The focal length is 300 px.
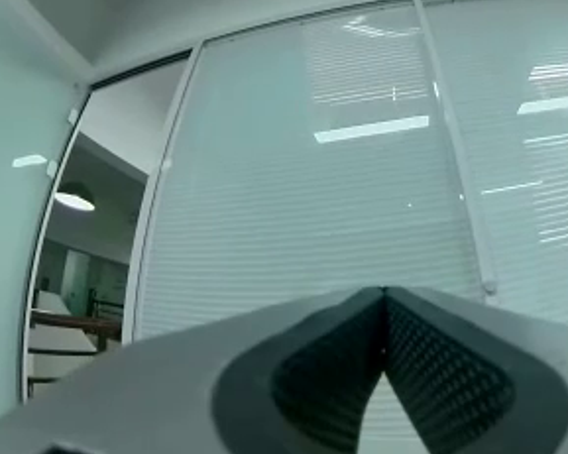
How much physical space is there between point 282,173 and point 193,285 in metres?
0.411

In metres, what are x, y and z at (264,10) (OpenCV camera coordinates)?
(-0.143, -0.923, 1.106)

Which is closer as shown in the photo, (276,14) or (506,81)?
(506,81)

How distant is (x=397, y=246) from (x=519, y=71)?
708 mm

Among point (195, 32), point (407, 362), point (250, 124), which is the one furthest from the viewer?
point (195, 32)

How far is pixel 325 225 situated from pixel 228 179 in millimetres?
346

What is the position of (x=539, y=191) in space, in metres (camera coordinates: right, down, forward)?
(0.653, -0.057, 0.584)

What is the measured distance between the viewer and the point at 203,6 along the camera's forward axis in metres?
1.281

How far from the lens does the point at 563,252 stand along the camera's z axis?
1.764 feet

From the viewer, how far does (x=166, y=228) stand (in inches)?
38.96

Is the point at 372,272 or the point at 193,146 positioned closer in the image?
the point at 372,272

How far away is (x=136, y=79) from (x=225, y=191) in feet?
3.130

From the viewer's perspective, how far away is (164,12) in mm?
1396

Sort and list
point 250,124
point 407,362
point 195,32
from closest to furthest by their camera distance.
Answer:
point 407,362 → point 250,124 → point 195,32

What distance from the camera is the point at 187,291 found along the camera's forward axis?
0.908 metres

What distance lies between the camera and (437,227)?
688 millimetres

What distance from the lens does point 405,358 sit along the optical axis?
0.325 feet

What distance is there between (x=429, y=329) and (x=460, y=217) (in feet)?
2.321

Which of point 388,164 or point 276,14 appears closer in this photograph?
point 388,164

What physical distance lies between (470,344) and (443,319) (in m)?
0.015

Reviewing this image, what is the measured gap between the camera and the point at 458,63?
74.3 cm

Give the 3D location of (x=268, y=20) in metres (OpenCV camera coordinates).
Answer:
(-0.113, -0.828, 1.054)

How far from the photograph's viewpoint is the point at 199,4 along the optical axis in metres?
1.297
